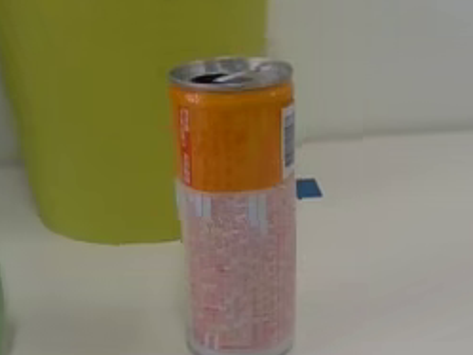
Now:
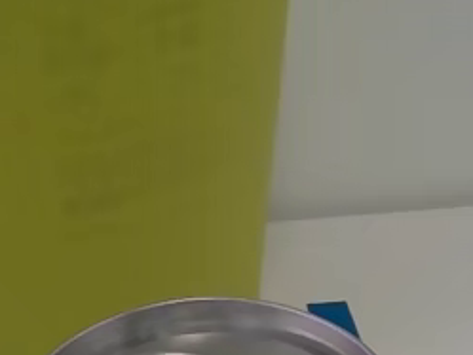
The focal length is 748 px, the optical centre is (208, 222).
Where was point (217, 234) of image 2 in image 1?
hidden
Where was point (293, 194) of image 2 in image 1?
hidden
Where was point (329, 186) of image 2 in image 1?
[308, 123]
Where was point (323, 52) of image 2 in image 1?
[301, 31]
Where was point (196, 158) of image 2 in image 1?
[223, 56]
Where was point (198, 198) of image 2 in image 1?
hidden
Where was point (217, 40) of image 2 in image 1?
out of view
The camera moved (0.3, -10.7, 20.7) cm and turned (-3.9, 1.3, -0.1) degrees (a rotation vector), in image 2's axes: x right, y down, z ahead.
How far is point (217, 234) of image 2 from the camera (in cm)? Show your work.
Match in image 1: hidden, so can't triangulate
Depth by eye ≈ 24.4 cm
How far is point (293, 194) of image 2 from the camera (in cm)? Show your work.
Match in image 1: hidden, so can't triangulate
Depth by eye ≈ 42.6 cm
